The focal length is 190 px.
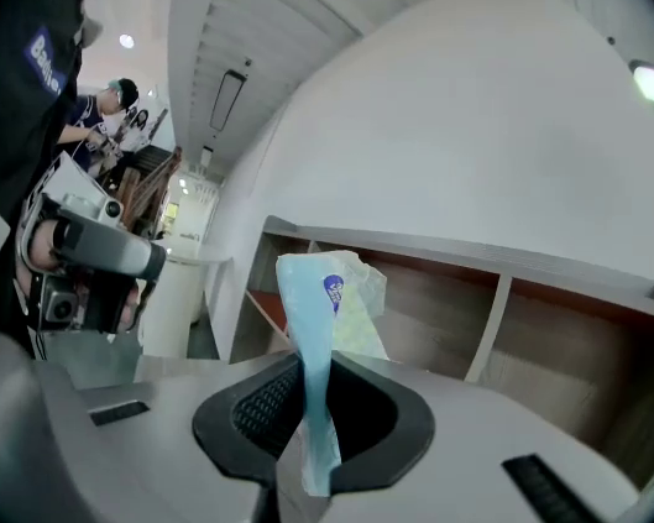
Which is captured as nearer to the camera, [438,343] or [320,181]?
[438,343]

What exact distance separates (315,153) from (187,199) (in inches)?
185.62

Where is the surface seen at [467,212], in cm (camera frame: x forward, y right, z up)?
(27.9, 24.7, 8.4)

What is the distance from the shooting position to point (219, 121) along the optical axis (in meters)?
1.725

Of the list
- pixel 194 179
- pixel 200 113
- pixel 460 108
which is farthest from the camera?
pixel 194 179

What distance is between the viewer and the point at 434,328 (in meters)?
0.280

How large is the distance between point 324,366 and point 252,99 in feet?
8.767

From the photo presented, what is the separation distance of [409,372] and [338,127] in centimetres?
84.8

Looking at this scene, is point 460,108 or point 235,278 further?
point 235,278

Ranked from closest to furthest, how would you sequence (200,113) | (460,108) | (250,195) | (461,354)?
(461,354)
(460,108)
(250,195)
(200,113)

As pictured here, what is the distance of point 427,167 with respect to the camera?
355mm

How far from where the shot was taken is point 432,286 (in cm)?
30.1

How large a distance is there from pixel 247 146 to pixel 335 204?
2.970 m

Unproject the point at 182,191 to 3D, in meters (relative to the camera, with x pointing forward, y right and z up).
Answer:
(3.706, -3.556, 1.725)

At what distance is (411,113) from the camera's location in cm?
40.9

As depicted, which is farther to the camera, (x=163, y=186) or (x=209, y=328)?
(x=163, y=186)

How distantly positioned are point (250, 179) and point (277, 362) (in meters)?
1.888

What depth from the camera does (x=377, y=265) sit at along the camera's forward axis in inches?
15.47

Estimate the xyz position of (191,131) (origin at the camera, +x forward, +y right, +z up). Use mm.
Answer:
(2388, -2362, 2265)

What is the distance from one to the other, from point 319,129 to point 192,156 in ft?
13.914

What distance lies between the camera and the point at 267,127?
1850mm

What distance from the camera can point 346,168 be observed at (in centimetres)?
56.6

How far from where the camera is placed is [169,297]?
798mm
